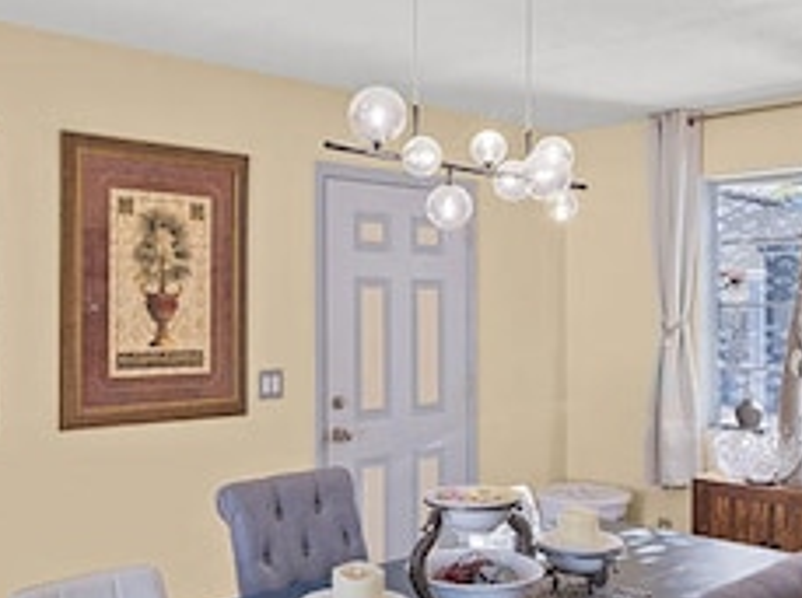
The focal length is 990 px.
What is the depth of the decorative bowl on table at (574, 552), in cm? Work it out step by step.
Opposite edges: (538, 550), (621, 551)
Real span ≈ 22.1 cm
Span in the image = √((621 - 538)² + (551 - 550)²) = 83 px
Distance from the camera = focal length · real span / span in the image = 990 · 22.1 / 83 = 263.6 cm
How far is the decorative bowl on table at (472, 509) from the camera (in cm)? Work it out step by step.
Opposite edges: (424, 504), (520, 504)
Real span ≈ 24.7 cm
Span in the image = 520 - 424 = 96 px
Distance from the camera = focal length · real span / span in the image = 990 · 24.7 / 96 = 254.7 cm
